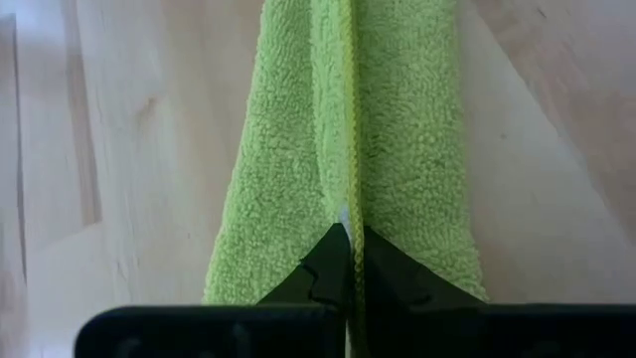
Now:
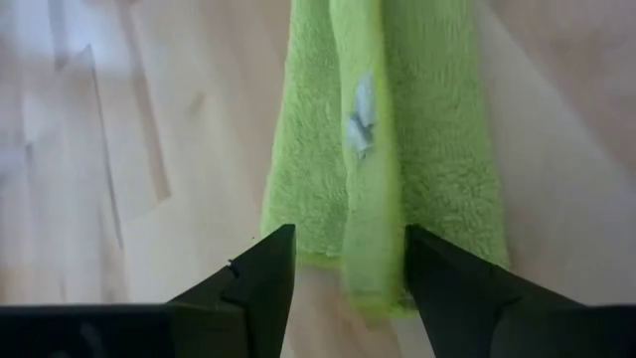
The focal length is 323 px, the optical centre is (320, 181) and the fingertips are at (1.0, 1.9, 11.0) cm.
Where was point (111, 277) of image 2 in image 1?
[5, 318]
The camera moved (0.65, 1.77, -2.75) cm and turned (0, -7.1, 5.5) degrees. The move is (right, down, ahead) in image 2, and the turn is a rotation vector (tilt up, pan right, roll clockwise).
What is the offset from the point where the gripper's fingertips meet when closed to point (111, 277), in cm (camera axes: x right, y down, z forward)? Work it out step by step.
In image 1: (5, 318)
Lens distortion: small
With the camera's turn undone = (5, 318) rotated by (0, 7.1, -5.5) degrees = (87, 329)
Disparity in y = 329 − 277 = 52 px
Pixels from centre = 329 − 181 = 148 px
Depth = (focal length × move down − pixels from centre × move ahead) / disparity = (323 × 1.77 − 148 × (-2.75)) / 52 = (571.71 − (-407)) / 52 = 978.71 / 52 = 18.8 cm
Right of the camera ≈ -12.3 cm
Down from the camera ≈ 5.7 cm
Offset = (right, down, depth) − fingertips = (-12.3, 5.7, 18.8) − (1.0, 1.9, 11.0) = (-13.3, 3.8, 7.8) cm
Would closing now pinch that exact spot? no
